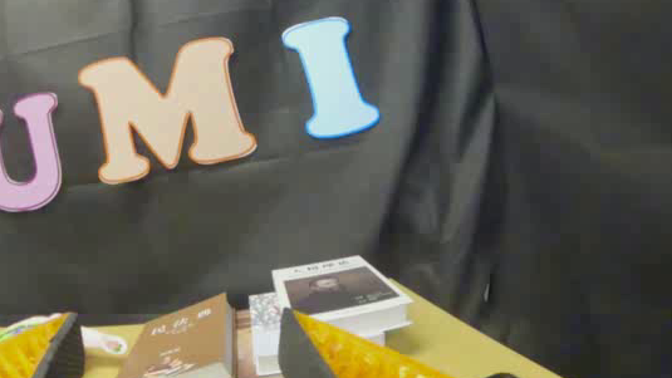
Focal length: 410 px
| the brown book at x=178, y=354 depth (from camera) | 49.3cm |
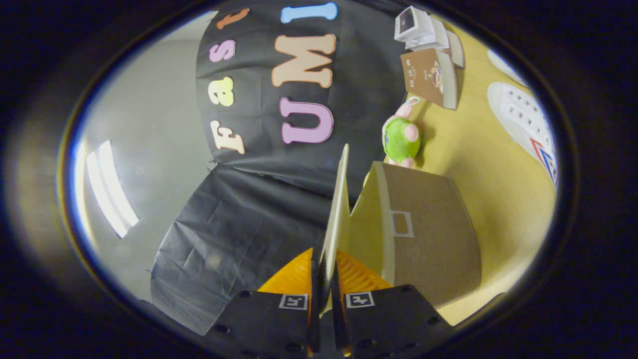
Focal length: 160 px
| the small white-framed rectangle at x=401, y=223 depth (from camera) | 17.0cm |
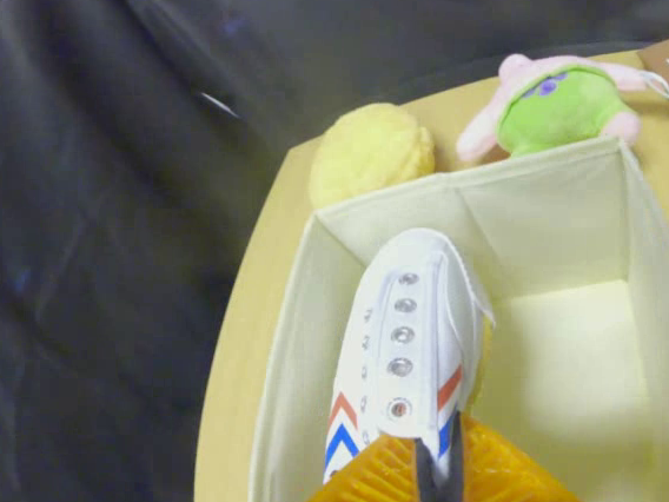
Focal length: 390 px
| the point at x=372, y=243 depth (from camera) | 26.9cm |
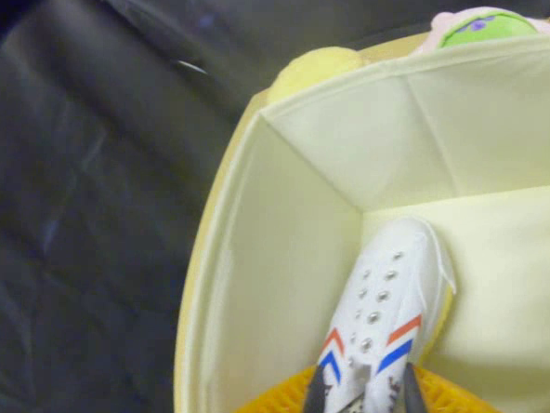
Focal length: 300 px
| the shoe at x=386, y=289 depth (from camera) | 14.3cm |
